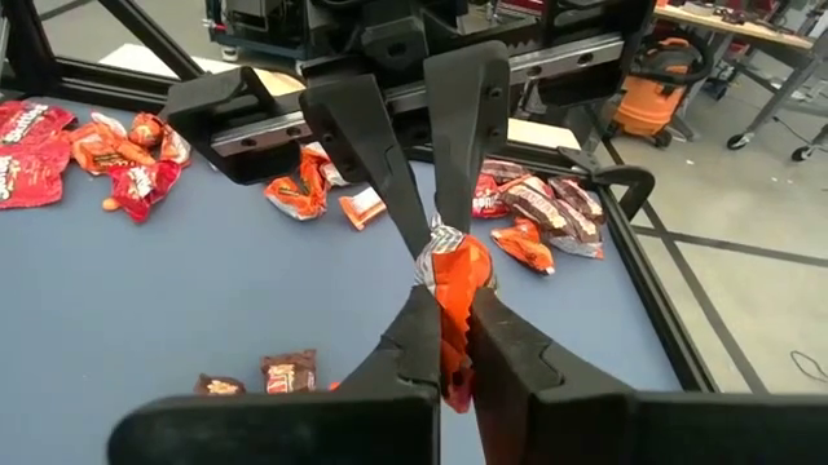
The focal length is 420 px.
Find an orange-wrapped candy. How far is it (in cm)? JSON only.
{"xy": [515, 239], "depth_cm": 46.1}
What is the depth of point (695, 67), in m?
2.67
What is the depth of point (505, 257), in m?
0.46
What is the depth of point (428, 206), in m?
0.50
